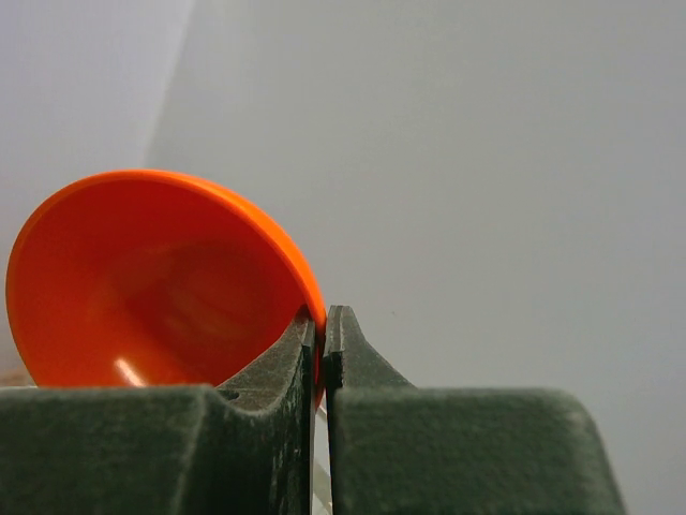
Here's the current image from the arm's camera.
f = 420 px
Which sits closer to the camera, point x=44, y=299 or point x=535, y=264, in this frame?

point x=44, y=299

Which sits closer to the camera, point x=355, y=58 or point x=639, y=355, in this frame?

point x=639, y=355

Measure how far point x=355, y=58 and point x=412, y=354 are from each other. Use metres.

about 0.456 meters

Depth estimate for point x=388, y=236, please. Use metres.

about 0.640 meters

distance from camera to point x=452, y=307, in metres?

about 0.609 meters

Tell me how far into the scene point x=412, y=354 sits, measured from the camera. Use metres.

about 0.639 meters

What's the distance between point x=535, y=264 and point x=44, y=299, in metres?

about 0.547 meters

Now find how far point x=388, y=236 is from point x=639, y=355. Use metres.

about 0.359 meters

